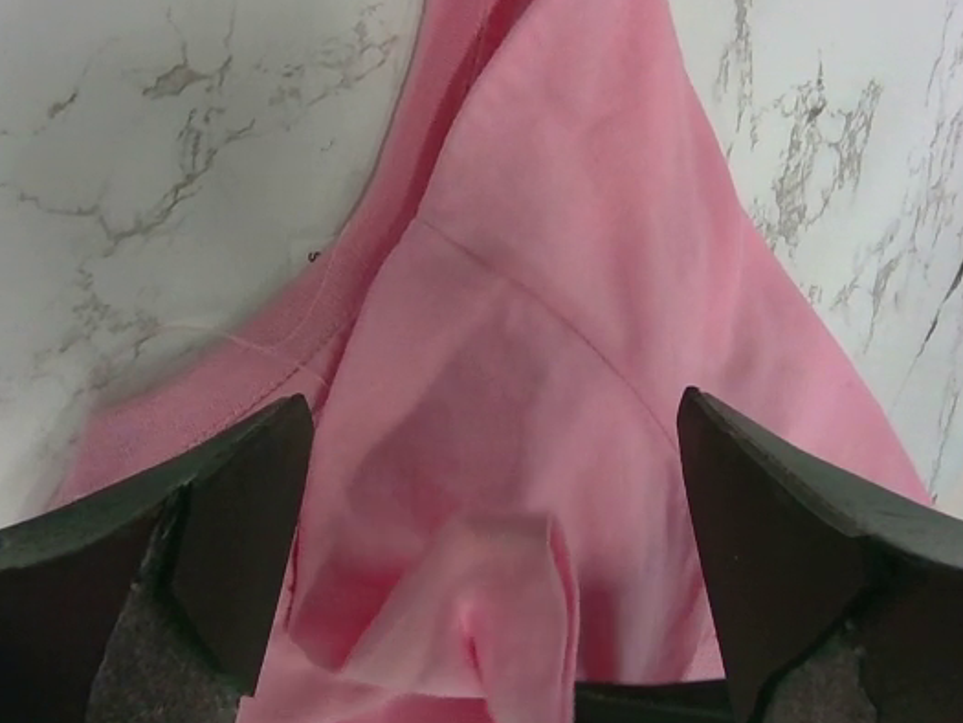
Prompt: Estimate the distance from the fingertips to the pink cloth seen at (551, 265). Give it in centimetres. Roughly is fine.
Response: 7 centimetres

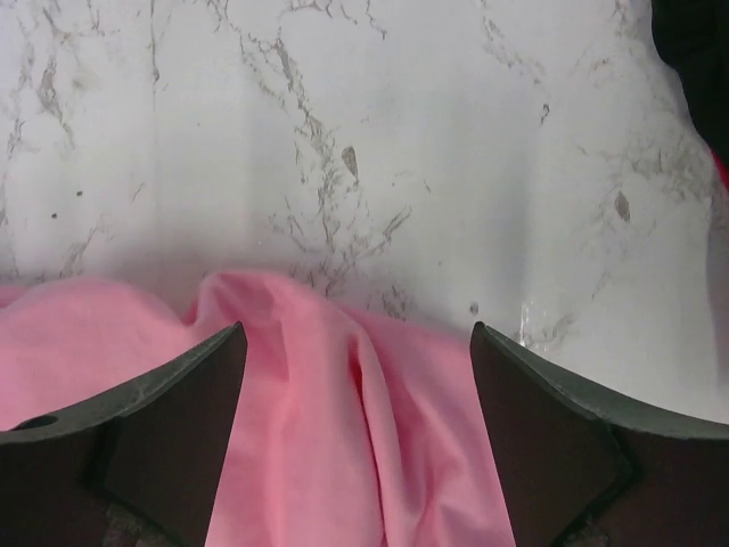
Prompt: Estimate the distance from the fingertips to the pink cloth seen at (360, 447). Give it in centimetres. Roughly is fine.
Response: 7 centimetres

